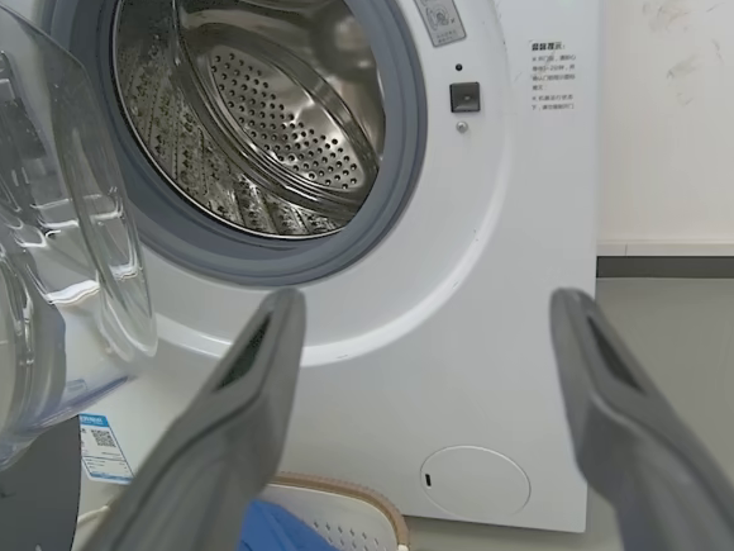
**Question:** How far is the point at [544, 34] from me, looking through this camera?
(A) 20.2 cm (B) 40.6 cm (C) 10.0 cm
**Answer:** B

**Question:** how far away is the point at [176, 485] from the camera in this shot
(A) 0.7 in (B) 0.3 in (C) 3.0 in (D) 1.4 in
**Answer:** C

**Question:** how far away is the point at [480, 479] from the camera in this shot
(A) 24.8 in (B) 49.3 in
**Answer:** A

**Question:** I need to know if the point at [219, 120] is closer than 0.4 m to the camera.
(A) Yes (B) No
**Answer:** B

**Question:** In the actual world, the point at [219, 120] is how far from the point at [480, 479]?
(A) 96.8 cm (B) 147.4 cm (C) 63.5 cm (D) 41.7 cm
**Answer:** C

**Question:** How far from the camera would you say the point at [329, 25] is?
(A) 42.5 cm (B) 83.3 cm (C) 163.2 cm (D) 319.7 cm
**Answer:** B

